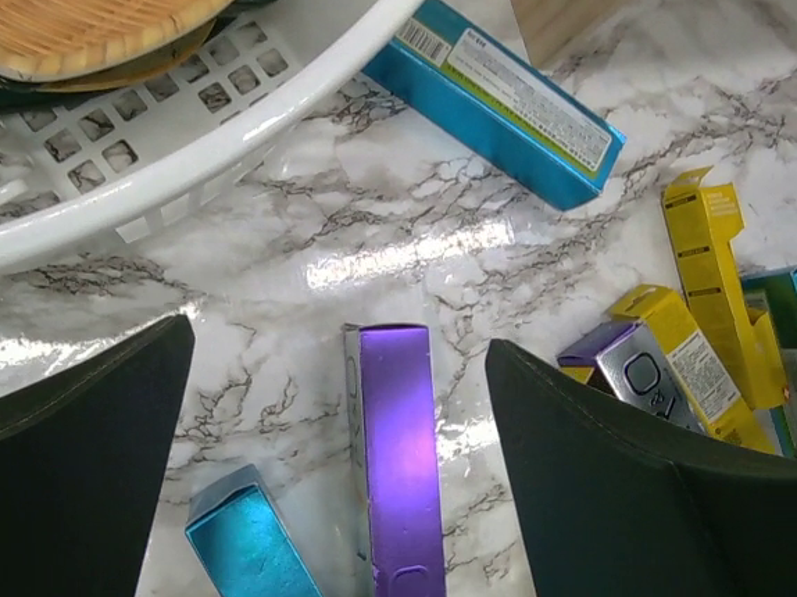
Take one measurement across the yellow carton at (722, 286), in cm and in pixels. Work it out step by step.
Actual size: about 17.1 cm
Edge pixels: (690, 171), (756, 408)
Size in pixels = sqrt((756 - 690)^2 + (408 - 171)^2) = 246 px
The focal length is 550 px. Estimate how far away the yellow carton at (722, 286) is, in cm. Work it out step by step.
Depth = focal length * actual size / size in pixels = 550 * 17.1 / 246 = 38.2 cm
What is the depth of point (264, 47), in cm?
34.0
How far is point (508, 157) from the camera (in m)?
0.364
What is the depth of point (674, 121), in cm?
42.7
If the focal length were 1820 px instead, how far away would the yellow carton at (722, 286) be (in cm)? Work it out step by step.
Depth = focal length * actual size / size in pixels = 1820 * 17.1 / 246 = 126.5 cm
